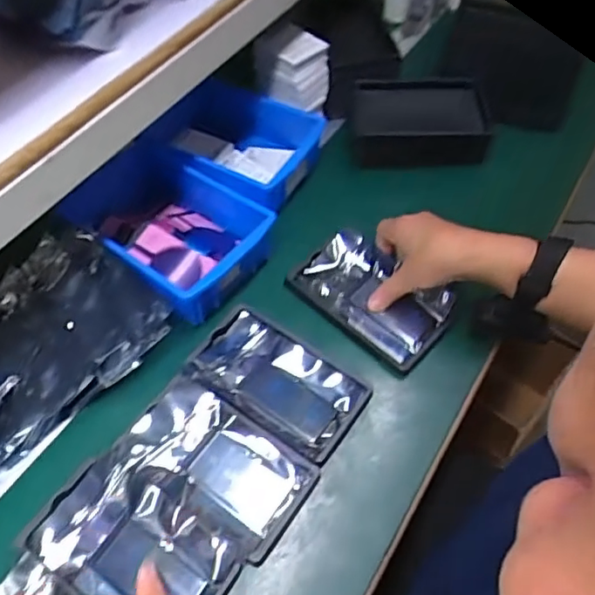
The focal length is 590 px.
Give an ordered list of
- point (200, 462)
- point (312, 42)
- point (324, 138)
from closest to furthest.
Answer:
point (200, 462)
point (312, 42)
point (324, 138)

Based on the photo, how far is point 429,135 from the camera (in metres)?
0.679

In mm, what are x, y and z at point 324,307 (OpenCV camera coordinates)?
(28, 10, 606)

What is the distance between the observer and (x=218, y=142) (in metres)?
0.726

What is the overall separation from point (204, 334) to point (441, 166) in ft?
1.165

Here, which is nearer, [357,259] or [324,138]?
[357,259]

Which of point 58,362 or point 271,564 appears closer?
point 271,564

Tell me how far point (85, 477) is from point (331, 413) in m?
0.219

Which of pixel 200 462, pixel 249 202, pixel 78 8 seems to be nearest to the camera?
pixel 78 8

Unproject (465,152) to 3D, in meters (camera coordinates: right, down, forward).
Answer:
(0.198, -0.172, 0.693)

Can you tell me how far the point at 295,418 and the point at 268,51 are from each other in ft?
1.340

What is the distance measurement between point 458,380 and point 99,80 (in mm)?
416

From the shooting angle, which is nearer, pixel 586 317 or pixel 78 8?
pixel 78 8

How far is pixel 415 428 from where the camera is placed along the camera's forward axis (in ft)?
1.742

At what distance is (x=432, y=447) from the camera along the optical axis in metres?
0.519

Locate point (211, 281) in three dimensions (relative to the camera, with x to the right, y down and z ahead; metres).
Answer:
(-0.079, -0.015, 0.540)

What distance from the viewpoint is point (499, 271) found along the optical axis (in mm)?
526

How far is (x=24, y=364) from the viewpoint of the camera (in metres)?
0.533

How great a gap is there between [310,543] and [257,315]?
0.726 feet

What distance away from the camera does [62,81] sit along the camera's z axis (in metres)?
0.487

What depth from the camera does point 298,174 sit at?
2.150 ft

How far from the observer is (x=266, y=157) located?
714 millimetres

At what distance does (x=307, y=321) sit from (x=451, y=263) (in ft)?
0.496
